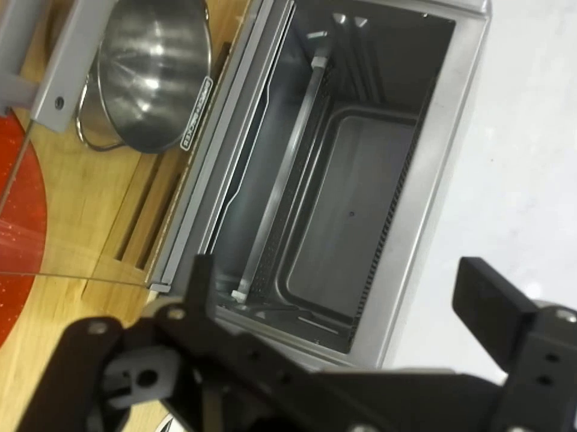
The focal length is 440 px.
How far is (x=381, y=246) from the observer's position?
0.359 metres

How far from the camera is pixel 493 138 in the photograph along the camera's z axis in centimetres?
63.1

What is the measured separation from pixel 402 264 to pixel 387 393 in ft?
0.865

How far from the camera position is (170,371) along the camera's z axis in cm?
11.1

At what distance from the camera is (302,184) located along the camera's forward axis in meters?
0.570

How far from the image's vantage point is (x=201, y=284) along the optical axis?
0.131 m

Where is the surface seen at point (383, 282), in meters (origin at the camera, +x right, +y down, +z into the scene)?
(0.072, 0.051, 0.345)

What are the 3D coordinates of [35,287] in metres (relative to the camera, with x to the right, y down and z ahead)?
(-0.198, 0.056, 0.331)

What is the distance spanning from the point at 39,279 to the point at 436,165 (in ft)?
1.073

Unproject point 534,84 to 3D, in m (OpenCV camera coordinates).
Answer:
(0.335, -0.181, 0.633)

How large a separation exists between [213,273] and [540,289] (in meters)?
0.580

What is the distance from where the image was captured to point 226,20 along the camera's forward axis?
17.37 inches

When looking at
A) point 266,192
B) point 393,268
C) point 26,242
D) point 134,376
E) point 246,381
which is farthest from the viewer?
point 266,192

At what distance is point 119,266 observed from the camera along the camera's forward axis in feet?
1.234

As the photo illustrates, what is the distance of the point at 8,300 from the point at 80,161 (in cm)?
11.4

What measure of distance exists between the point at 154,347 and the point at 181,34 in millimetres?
306

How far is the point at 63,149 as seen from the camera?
12.44 inches

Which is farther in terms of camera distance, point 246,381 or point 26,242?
point 26,242

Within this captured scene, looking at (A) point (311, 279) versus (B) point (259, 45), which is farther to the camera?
(A) point (311, 279)

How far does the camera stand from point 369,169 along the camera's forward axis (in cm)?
57.7

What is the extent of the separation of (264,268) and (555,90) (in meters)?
0.468

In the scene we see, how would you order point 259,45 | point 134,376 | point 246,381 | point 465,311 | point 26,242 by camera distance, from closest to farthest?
point 246,381 < point 134,376 < point 465,311 < point 26,242 < point 259,45

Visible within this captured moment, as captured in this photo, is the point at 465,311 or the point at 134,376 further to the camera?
the point at 465,311
